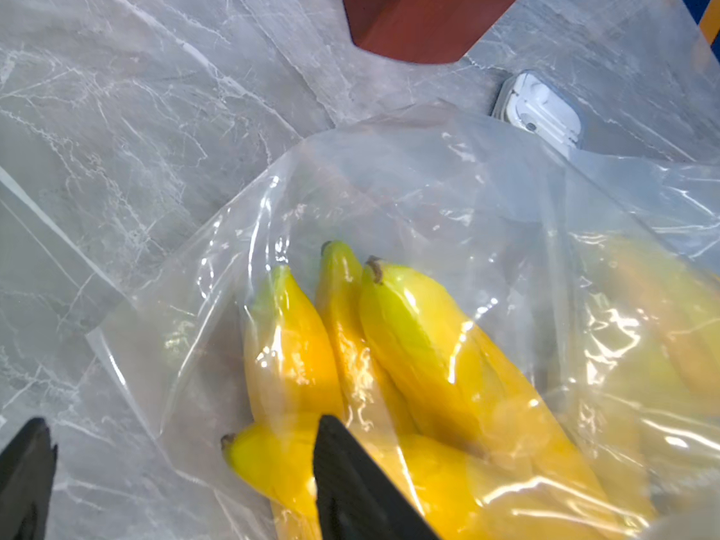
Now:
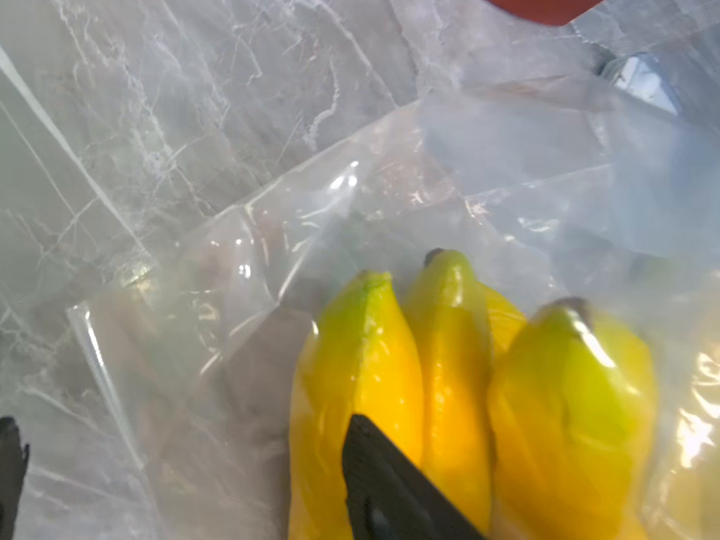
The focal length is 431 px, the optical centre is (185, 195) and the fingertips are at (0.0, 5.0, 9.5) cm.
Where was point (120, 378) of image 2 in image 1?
[129, 376]
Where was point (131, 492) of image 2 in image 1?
[148, 491]
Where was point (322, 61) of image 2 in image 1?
[254, 136]
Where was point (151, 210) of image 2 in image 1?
[136, 274]
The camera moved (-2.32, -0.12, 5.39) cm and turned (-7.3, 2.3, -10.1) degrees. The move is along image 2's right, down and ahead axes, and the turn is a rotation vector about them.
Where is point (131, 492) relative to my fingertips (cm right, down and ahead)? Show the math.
Same point in image 1: (148, 491)
Lens distortion: small
Corrected for the turn = (148, 491) rotated by (7.3, -2.3, 10.1) degrees = (90, 407)
Parallax in y = 407 − 492 = -85 px
Pixels from centre = 407 − 195 = 212 px
Depth = (focal length × move down − pixels from centre × move ahead) / parallax = (431 × (-0.12) − 212 × 5.39) / (-85) = (-51.72 − 1142.68) / (-85) = -1194.4 / (-85) = 14.1 cm
Right of the camera ≈ -1.7 cm
Down from the camera ≈ 9.1 cm
From the fingertips = (right, down, depth) − fingertips = (-1.7, 9.1, 14.1) − (0.0, 5.0, 9.5) = (-1.7, 4.1, 4.6) cm
Between the fingers? no
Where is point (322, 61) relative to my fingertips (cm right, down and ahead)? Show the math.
Same point in image 1: (254, 136)
Lens distortion: small
Corrected for the turn = (254, 136) rotated by (7.3, -2.3, 10.1) degrees = (252, 91)
Parallax in x = 252 − 322 = -70 px
Pixels from centre = 252 − 185 = 67 px
Depth = (focal length × move right − pixels from centre × move ahead) / parallax = (431 × (-2.32) − 67 × 5.39) / (-70) = (-999.92 − 361.13) / (-70) = -1361.05 / (-70) = 19.4 cm
Right of the camera ≈ 6.2 cm
Down from the camera ≈ -5.6 cm
From the fingertips = (right, down, depth) − fingertips = (6.2, -5.6, 19.4) − (0.0, 5.0, 9.5) = (6.2, -10.6, 9.9) cm
Between the fingers? no
